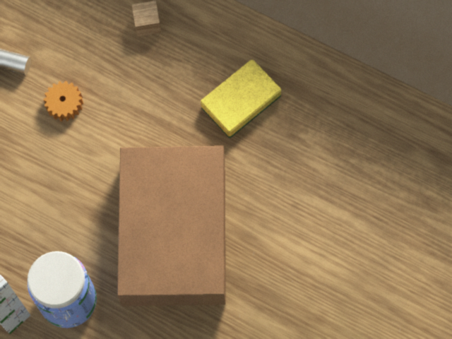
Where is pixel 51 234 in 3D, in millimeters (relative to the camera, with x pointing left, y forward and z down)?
(239, 2014, 88)

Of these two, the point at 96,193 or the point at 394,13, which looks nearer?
the point at 96,193

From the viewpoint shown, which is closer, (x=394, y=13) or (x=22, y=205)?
(x=22, y=205)

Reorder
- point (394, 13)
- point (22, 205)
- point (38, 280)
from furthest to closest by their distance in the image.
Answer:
1. point (394, 13)
2. point (22, 205)
3. point (38, 280)

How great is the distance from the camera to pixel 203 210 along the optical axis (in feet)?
6.410

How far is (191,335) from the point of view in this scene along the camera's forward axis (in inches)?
77.24

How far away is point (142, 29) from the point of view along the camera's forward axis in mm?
2083

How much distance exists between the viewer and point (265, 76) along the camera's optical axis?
205.0cm

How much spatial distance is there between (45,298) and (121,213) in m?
0.167

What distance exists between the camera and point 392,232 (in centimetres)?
199.7

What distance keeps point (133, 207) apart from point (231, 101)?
0.691ft

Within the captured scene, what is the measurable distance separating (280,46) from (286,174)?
0.192 m

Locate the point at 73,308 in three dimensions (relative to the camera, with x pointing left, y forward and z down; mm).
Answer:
(195, 1881, 177)

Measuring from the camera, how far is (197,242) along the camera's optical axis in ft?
6.365

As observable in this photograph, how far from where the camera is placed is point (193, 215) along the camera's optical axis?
1.952 metres

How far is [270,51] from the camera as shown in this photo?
6.852 feet

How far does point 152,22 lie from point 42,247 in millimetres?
352
